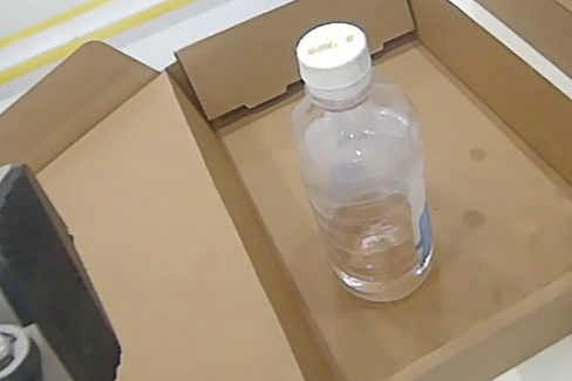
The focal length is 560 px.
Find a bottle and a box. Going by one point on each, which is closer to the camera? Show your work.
Bottle: pixel (365, 190), depth: about 26.8 cm
Box: pixel (502, 190), depth: about 39.0 cm
Depths: 26.8 < 39.0
Closer to the camera: bottle
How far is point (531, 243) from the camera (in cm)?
36.1
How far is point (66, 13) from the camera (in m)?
2.331
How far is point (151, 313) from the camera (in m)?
0.319
